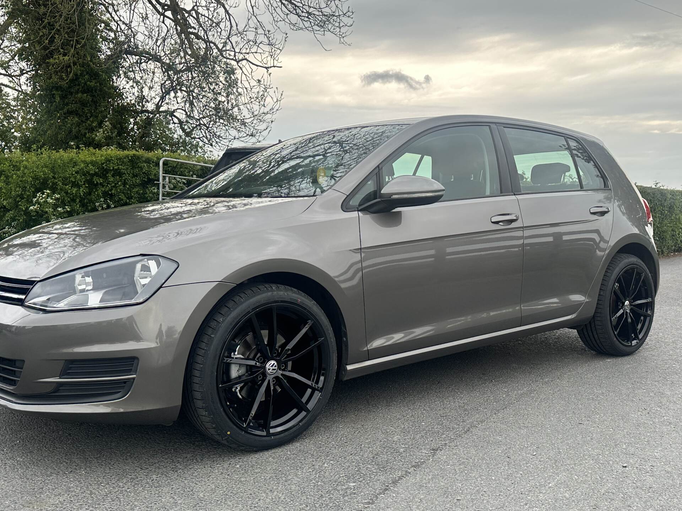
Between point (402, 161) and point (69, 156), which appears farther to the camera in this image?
point (69, 156)

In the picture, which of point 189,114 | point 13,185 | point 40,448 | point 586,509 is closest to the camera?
point 586,509

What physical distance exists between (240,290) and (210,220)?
0.39 m

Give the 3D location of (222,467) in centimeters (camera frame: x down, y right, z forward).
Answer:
(95, -53, 297)

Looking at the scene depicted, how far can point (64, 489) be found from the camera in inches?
107

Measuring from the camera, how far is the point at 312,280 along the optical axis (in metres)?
3.28

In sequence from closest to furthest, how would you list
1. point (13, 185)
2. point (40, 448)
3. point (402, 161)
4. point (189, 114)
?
point (40, 448)
point (402, 161)
point (13, 185)
point (189, 114)

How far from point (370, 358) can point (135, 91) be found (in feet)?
57.8

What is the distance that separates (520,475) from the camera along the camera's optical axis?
2.90 m

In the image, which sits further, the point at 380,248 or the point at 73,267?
the point at 380,248

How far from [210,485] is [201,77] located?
15413 millimetres

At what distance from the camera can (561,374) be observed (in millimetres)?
4527

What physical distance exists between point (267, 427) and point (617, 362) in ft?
9.61

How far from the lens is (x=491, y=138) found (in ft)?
13.9

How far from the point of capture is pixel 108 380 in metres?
2.76

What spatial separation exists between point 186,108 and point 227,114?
117 centimetres

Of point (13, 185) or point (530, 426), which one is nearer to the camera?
point (530, 426)

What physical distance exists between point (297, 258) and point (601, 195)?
8.71 feet

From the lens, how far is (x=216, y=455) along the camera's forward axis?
10.2ft

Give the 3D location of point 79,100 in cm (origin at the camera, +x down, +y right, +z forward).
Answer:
(-425, -718, 1822)

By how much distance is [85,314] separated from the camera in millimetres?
2717

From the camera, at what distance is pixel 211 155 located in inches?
755

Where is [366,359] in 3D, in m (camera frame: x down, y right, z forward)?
(0.55, 0.14, 3.48)
